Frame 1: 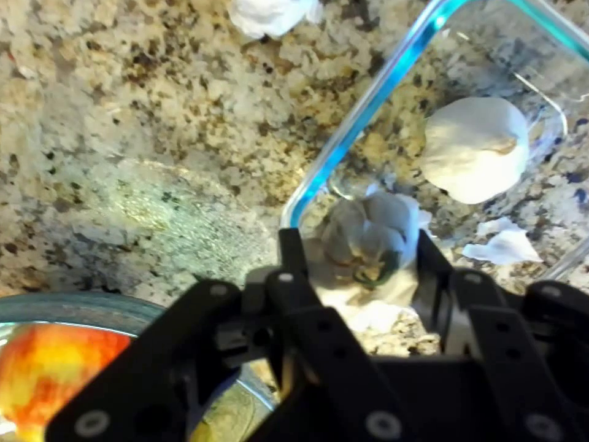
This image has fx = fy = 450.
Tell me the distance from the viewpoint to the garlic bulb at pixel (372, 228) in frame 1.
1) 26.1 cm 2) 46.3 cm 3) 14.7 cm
3)
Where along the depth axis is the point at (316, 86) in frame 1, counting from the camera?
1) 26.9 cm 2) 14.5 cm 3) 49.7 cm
1)
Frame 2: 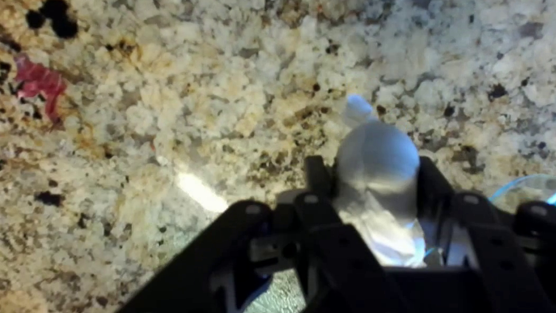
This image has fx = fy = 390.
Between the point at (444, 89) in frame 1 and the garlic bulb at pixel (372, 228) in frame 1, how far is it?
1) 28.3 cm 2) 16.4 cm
2)
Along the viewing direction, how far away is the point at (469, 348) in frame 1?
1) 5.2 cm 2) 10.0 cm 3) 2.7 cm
2)
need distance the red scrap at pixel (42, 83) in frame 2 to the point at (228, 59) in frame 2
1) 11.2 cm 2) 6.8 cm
1)
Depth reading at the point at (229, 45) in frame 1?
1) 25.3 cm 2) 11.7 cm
1)
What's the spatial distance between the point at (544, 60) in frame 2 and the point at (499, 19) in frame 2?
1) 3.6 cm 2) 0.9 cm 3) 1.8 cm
1)
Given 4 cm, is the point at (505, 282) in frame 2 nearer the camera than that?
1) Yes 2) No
2)
